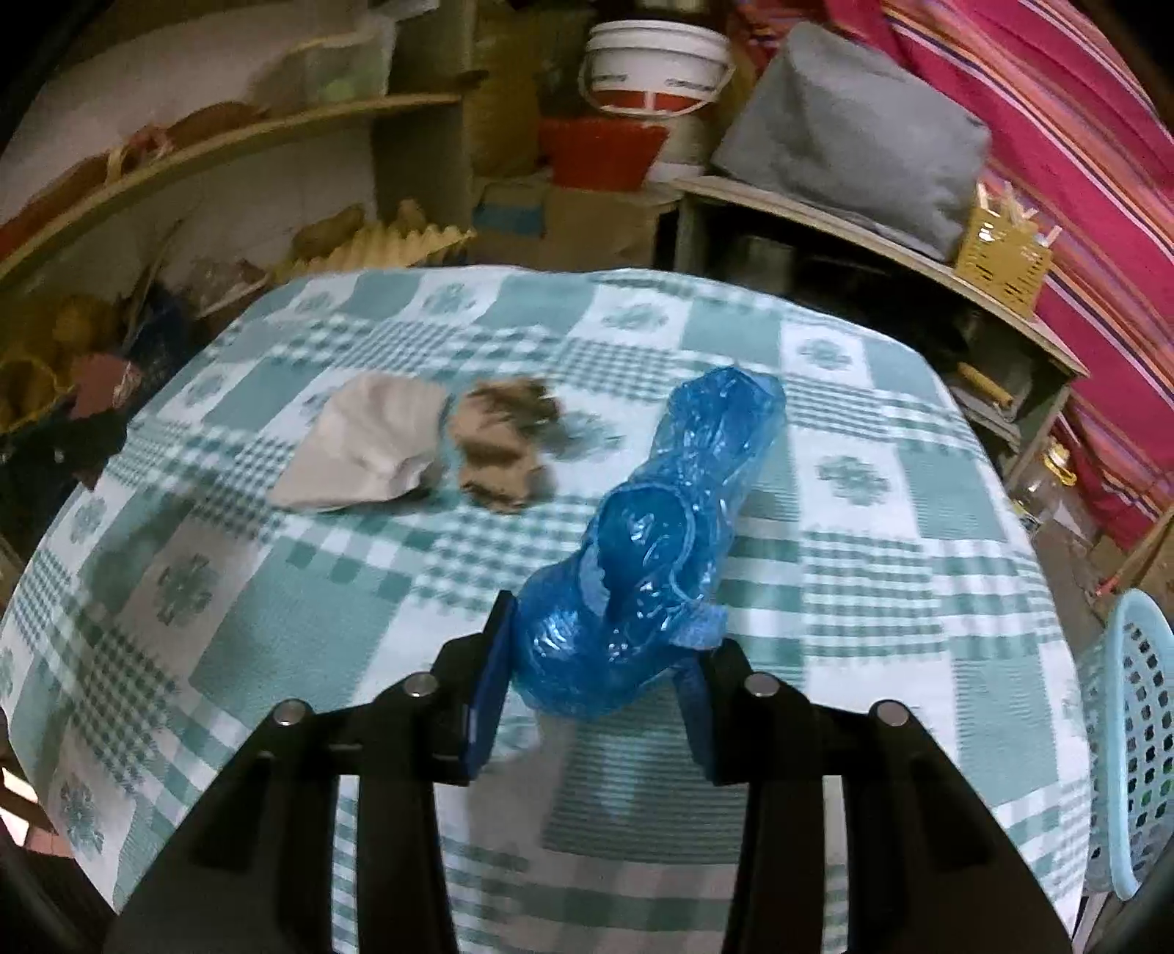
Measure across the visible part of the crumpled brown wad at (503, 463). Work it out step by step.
Actual size ≈ 6.3 cm
Edges: (503, 380), (503, 512)
Apparent size = 512 − 380 = 132 px
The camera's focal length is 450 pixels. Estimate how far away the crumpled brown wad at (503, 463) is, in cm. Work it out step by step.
Distance from the camera = focal length × actual size ÷ apparent size = 450 × 6.3 ÷ 132 = 21.5 cm
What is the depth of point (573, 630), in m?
0.095
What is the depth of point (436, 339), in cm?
31.5
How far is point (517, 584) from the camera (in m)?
0.177
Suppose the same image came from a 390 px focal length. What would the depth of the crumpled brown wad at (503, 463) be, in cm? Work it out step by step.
Distance from the camera = focal length × actual size ÷ apparent size = 390 × 6.3 ÷ 132 = 18.6 cm
